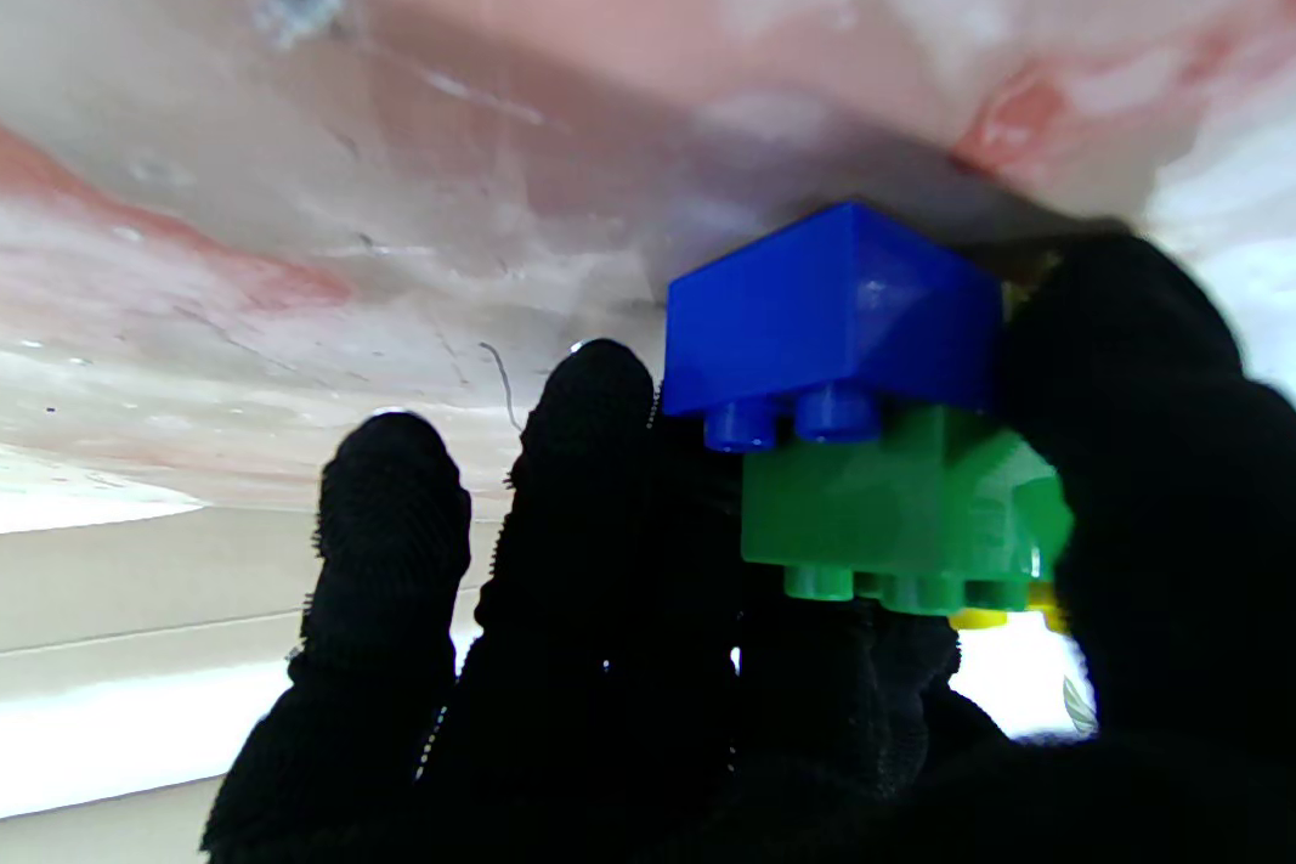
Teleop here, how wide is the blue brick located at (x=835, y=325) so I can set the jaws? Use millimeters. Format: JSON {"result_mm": 25}
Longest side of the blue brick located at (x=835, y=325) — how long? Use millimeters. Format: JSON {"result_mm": 41}
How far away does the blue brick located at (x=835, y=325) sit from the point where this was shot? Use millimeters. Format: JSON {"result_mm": 70}
